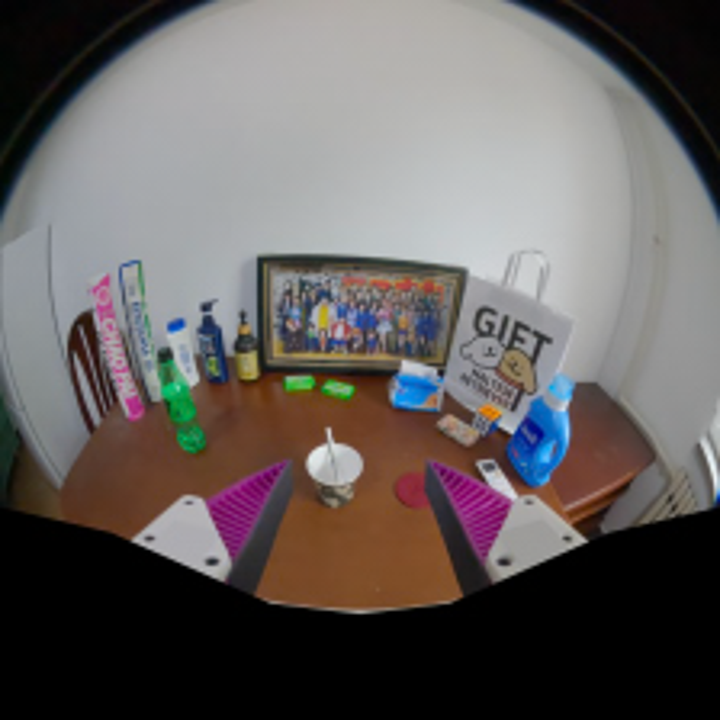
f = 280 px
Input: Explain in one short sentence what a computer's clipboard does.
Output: It temporarily stores copied or cut data so that it can be pasted elsewhere.
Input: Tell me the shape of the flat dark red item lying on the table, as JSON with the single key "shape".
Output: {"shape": "round"}
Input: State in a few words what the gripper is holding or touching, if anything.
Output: Nothing
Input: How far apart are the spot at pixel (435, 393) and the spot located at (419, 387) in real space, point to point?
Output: About 4.7 cm.
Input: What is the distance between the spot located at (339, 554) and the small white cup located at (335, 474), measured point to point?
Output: Roughly 15.4 cm.
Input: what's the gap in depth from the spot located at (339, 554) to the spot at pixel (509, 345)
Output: It's 24.2 cm deeper.
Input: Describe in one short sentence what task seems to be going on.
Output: The open gripper seems to be approaching the items on the table, perhaps to pick up the cup.
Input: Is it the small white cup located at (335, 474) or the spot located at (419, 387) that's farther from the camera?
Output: The spot located at (419, 387) is the farther one.
